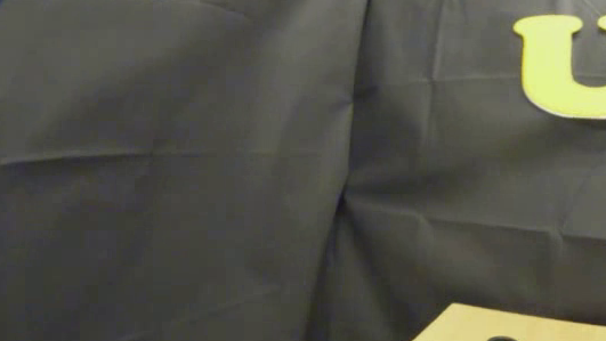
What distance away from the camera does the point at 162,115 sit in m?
0.84

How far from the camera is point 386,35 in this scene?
3.786ft

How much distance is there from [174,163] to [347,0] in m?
0.87

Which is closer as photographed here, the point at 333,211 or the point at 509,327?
the point at 509,327

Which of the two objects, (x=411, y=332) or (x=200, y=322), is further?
(x=411, y=332)

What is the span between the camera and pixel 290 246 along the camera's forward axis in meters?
1.04

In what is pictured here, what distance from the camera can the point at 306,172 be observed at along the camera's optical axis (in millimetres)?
1090

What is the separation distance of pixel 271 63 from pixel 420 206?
2.112 ft

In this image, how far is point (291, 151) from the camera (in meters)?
1.07

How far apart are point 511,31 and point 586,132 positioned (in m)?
0.40

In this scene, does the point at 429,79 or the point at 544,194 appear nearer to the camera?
the point at 544,194

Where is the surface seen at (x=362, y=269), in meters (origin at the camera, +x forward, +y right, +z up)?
(1.082, 0.178, -0.348)

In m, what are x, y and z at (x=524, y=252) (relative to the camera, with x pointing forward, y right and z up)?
(0.713, 0.511, -0.209)

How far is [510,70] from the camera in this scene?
822 millimetres

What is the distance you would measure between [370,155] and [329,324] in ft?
2.10

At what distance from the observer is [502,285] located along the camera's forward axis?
739 millimetres

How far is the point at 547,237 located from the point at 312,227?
667 millimetres

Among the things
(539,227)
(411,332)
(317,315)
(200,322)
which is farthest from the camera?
(317,315)

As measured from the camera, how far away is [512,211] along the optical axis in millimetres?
756

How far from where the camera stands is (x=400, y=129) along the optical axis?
1.04 metres

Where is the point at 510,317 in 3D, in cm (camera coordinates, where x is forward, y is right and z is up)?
(58.9, 40.9, -33.6)

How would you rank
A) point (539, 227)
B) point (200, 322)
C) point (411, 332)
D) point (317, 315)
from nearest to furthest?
point (539, 227), point (200, 322), point (411, 332), point (317, 315)

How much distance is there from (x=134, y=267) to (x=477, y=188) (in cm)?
86.2
